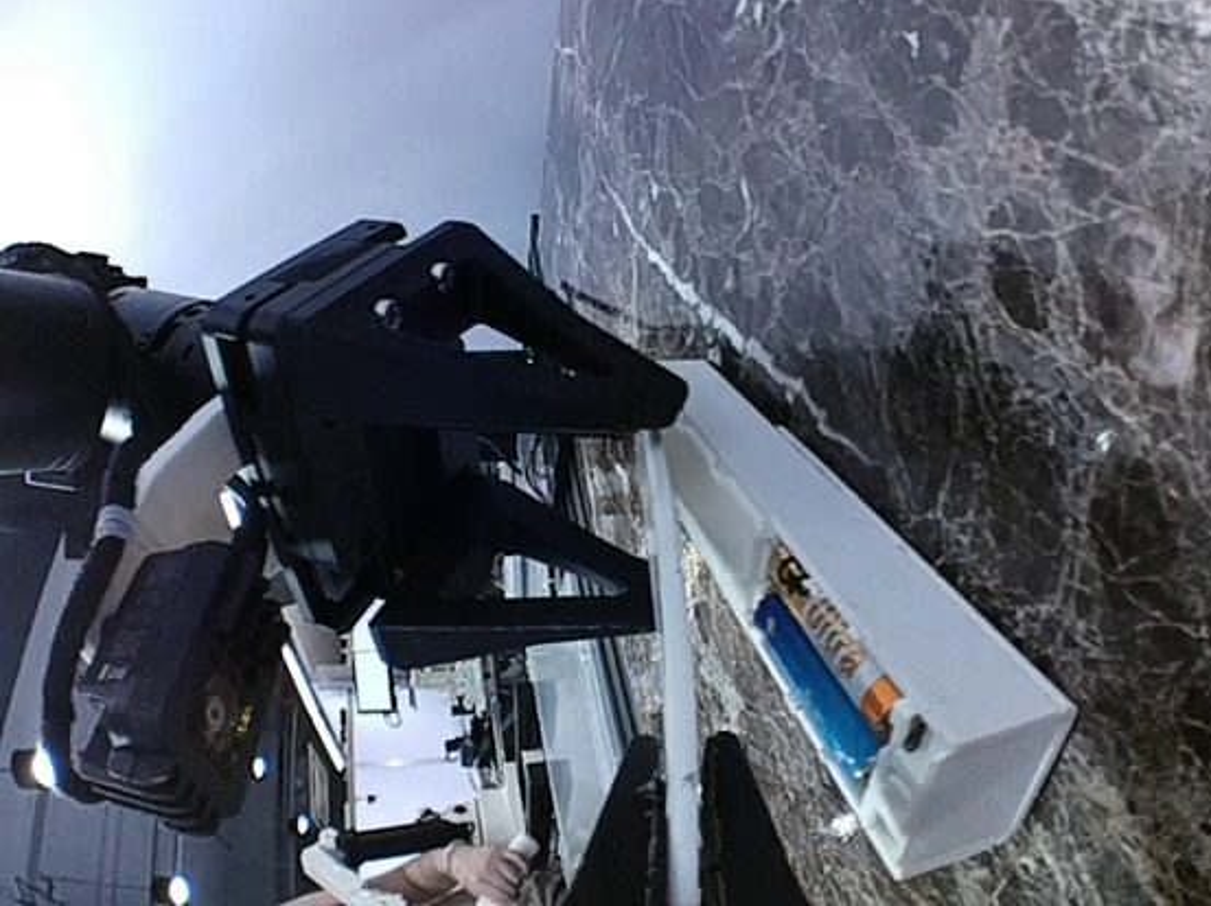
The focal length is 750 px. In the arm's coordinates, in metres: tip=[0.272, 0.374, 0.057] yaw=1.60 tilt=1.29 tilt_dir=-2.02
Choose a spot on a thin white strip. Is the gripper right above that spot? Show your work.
Thin white strip: pixel (669, 583)
Going straight down, the gripper lands at: (829, 735)
Error right in the picture ≈ -0.025 m
Error up in the picture ≈ 0.019 m
Picture right, in the arm's axes = (cos(yaw), sin(yaw)) = (cos(1.60), sin(1.60)) = (-0.029, 1.000)
Picture up, in the arm's axes = (-sin(yaw), cos(yaw)) = (-1.000, -0.029)
Move = error right × picture right + error up × picture up = -0.025 × (-0.029, 1.000) + 0.019 × (-1.000, -0.029) = (-0.018, -0.026) m
Target = tip + move = (0.272, 0.374) + (-0.018, -0.026) = (0.254, 0.348) m
Length of the move = √((-0.018)² + (-0.026)²) = 0.032 m
Lined up (within 0.02 m)? 0.032 ≥ 0.02, so no
